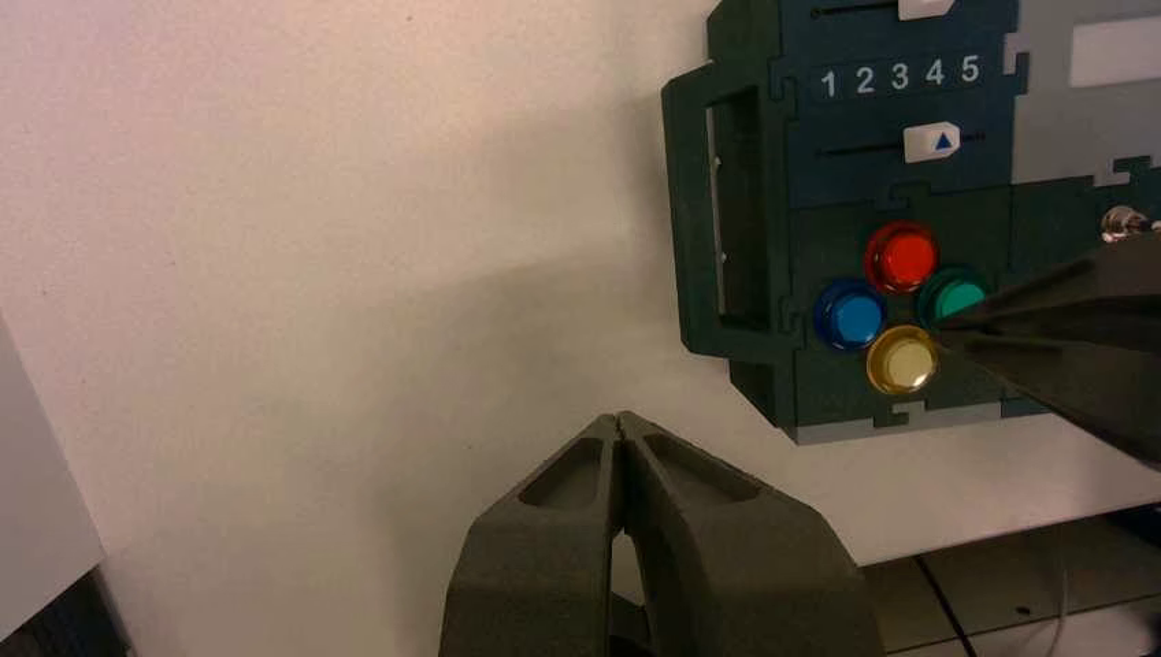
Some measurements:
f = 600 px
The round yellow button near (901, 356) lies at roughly 265 millimeters from the camera.
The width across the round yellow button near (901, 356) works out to 31 millimeters.
